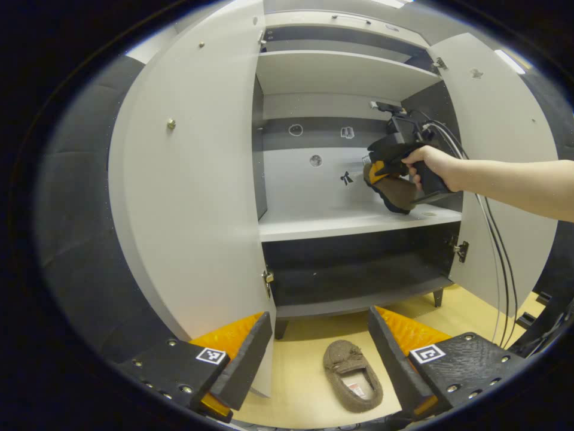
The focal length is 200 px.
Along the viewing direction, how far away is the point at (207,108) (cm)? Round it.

13

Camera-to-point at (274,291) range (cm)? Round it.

44

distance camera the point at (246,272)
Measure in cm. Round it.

23

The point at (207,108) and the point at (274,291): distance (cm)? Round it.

44

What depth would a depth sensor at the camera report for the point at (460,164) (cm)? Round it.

17

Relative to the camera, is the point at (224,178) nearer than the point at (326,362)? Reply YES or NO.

YES

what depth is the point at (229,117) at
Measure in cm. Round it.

18

